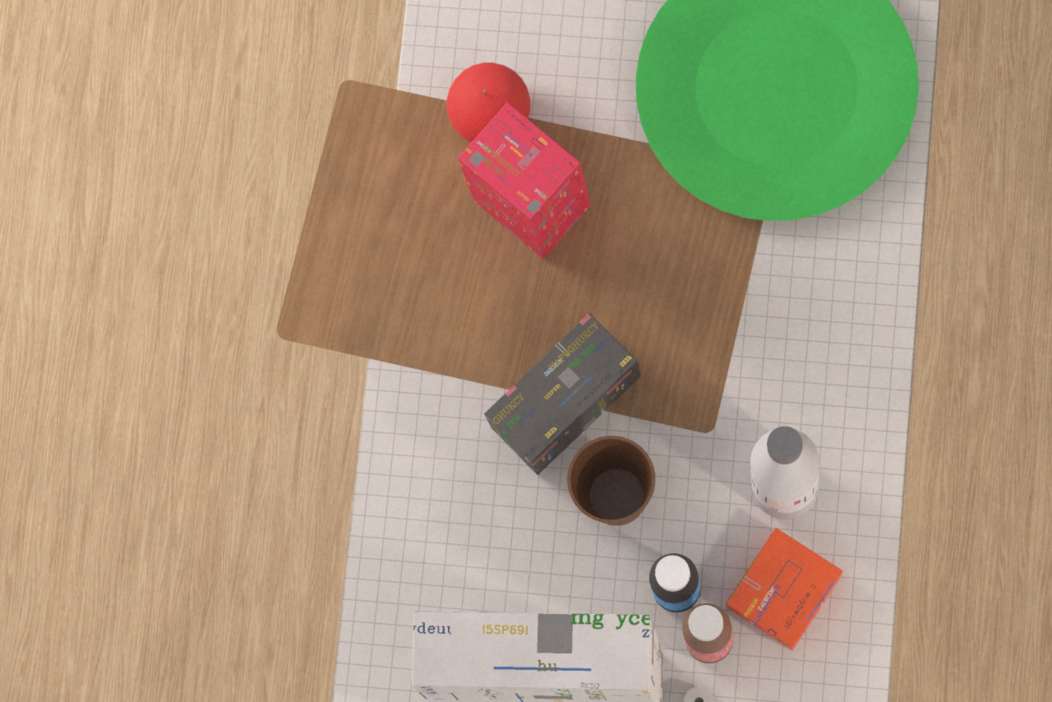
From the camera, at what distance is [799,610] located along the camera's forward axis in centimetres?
298.1

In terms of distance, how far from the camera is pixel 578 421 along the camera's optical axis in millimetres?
2998

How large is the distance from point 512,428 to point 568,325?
14.0cm

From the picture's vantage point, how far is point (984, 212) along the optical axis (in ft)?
12.077

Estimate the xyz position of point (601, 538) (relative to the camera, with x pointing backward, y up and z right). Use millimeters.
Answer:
(-3036, -171, 69)

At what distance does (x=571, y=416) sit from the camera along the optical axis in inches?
117.52

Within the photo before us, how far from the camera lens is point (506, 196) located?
9.651 ft

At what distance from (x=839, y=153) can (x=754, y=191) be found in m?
0.087

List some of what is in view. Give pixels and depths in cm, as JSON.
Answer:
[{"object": "plate", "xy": [777, 100], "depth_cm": 310.1}]

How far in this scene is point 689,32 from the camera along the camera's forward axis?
311.4 centimetres

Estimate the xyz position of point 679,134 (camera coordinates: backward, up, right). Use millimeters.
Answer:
(-3094, 201, 142)

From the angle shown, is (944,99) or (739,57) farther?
(944,99)

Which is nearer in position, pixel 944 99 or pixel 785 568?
pixel 785 568

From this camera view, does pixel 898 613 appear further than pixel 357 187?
Yes

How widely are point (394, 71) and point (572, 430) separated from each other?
87.0 cm

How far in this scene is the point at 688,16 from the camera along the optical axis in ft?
10.219

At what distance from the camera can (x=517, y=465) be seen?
10.026 feet

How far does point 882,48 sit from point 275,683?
3.404 feet
